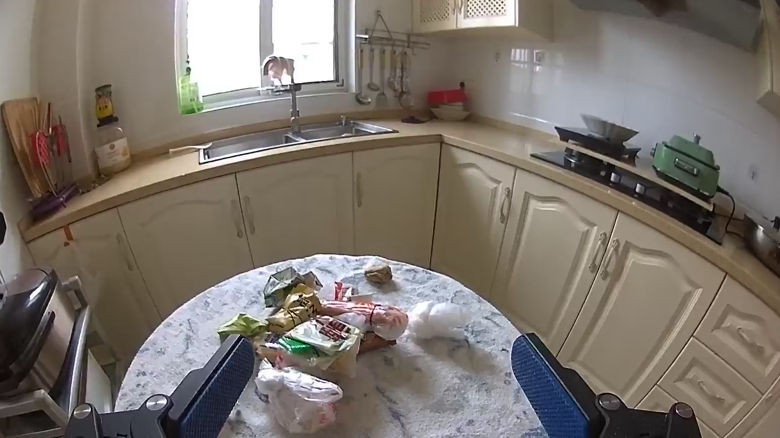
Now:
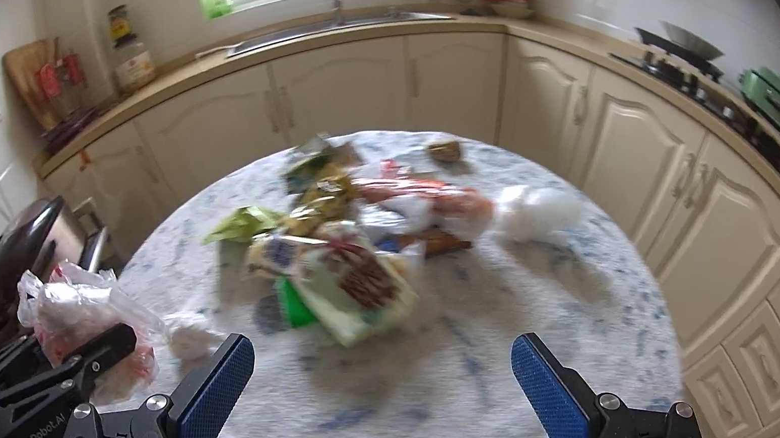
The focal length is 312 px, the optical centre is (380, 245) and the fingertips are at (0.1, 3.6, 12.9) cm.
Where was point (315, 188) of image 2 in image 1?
[291, 301]
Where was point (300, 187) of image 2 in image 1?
[276, 303]
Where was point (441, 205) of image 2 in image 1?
[372, 319]
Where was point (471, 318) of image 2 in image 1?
[394, 387]
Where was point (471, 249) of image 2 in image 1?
[395, 345]
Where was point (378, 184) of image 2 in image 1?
[332, 304]
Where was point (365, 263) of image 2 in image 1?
[327, 355]
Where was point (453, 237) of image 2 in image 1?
[382, 338]
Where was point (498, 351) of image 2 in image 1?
[412, 405]
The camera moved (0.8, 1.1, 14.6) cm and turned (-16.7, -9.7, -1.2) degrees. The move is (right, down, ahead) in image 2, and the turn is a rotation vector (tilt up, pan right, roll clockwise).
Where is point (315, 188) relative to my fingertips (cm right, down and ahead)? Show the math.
In image 1: (291, 301)
Lens distortion: too large to triangulate
Depth: about 25.7 cm
Right of the camera: about -5.5 cm
Down from the camera: about -4.8 cm
From the fingertips = (right, down, depth) - fingertips = (-5.5, -4.8, 25.7) - (0.1, 3.6, 12.9) = (-5.6, -8.4, 12.8) cm
Between the fingers? no
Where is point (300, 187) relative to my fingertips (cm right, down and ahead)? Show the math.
In image 1: (276, 303)
Lens distortion: too large to triangulate
Depth: about 30.3 cm
Right of the camera: about -8.0 cm
Down from the camera: about -5.9 cm
From the fingertips = (right, down, depth) - fingertips = (-8.0, -5.9, 30.3) - (0.1, 3.6, 12.9) = (-8.1, -9.5, 17.4) cm
Between the fingers? no
